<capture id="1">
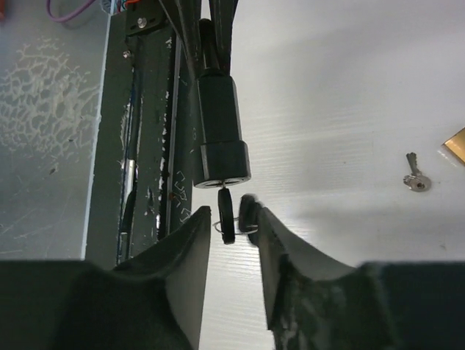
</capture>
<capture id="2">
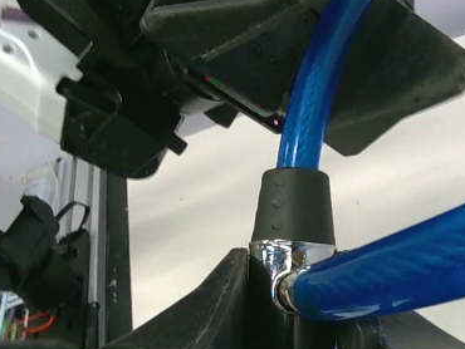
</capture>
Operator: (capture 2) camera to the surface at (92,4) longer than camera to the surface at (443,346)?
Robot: Yes.
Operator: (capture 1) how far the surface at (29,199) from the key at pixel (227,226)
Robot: Around 45.2 centimeters.
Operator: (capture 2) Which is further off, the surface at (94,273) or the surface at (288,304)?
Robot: The surface at (94,273).
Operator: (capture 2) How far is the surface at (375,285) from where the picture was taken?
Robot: Around 7.9 centimeters.
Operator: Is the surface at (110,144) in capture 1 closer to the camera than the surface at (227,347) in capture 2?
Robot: No.
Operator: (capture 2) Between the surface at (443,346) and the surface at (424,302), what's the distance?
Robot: Around 0.9 centimeters.
